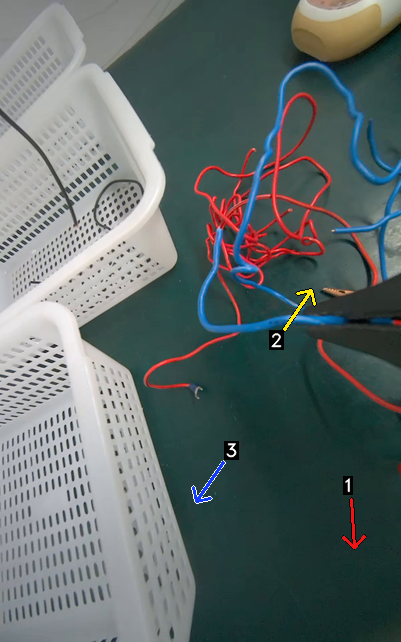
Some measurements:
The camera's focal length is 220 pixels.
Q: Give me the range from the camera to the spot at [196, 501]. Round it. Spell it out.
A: Nineteen centimetres
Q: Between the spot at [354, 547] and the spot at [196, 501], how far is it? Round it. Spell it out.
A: Ten centimetres
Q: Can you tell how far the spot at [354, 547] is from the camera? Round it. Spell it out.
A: Fifteen centimetres
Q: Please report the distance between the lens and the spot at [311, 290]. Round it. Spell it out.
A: Twenty centimetres
